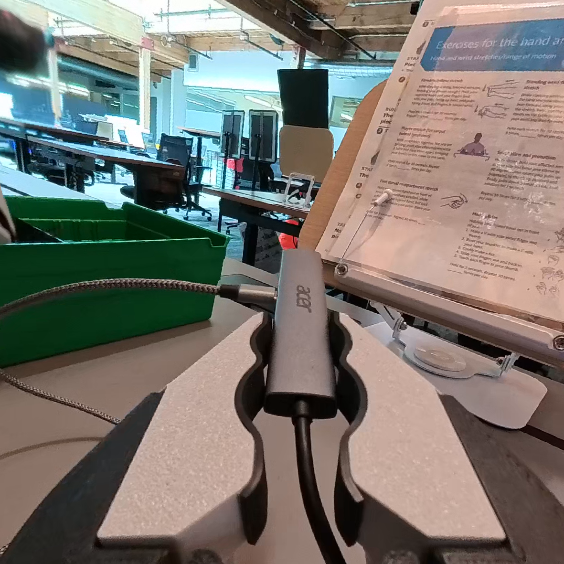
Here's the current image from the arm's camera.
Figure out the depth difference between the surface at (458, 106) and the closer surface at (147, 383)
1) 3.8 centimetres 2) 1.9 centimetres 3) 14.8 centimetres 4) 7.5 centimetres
4
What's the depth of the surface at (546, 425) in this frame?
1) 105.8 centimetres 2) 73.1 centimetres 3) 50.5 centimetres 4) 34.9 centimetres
4
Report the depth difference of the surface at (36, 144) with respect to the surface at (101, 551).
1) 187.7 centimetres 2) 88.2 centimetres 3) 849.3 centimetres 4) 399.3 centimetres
4
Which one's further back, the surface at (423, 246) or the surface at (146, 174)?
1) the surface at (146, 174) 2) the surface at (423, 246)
1
